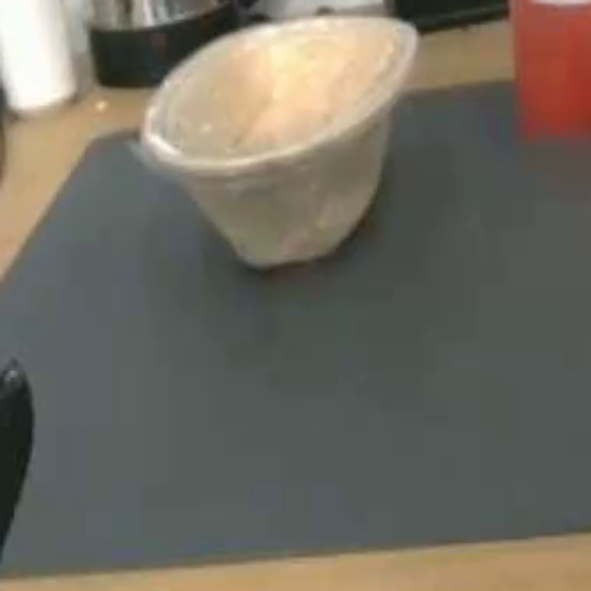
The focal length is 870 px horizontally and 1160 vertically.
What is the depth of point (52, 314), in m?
0.47
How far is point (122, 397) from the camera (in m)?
0.40
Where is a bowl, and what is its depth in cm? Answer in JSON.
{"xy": [272, 119], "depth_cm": 55.1}
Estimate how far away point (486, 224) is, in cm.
47.5
